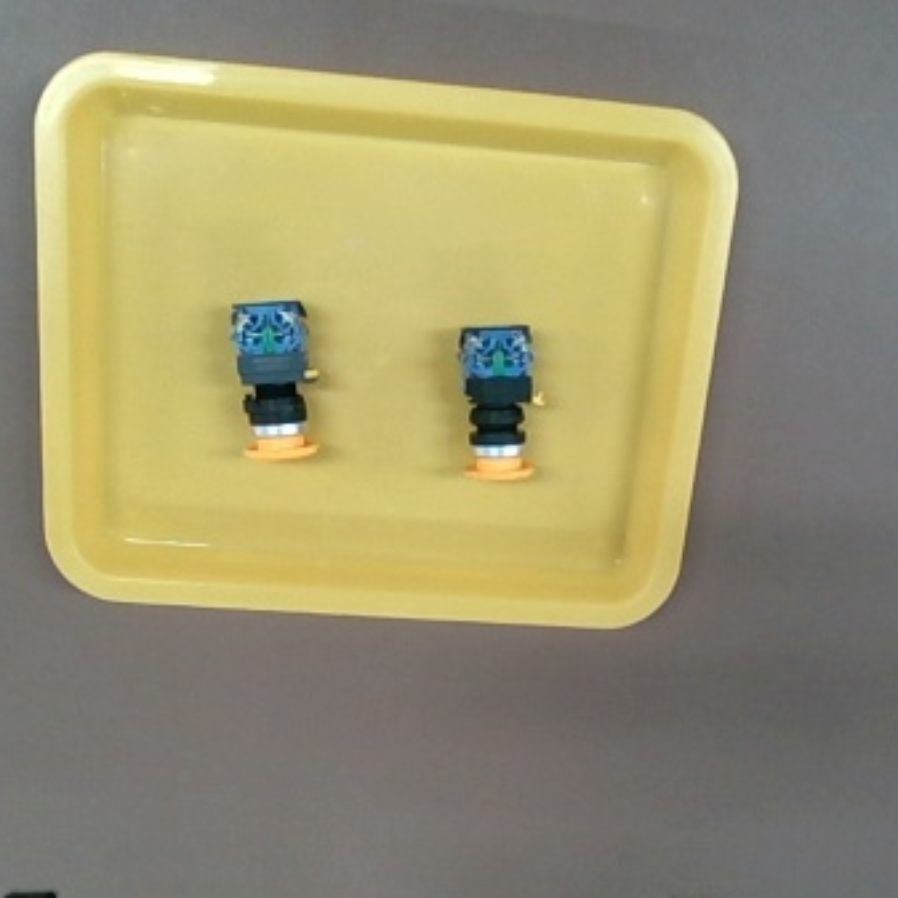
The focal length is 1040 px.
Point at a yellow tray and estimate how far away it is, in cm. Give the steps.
Location: (387, 550)
Endpoints: (38, 322), (713, 367)
Apparent span = sqrt((713 - 38)**2 + (367 - 322)**2) = 676 px
True span ~ 33.6 cm
Distance from the camera = focal length * true span / apparent span = 1040 * 33.6 / 676 = 51.7 cm
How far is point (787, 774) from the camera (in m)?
0.625
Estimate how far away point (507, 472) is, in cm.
53.2
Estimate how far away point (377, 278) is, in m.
0.528
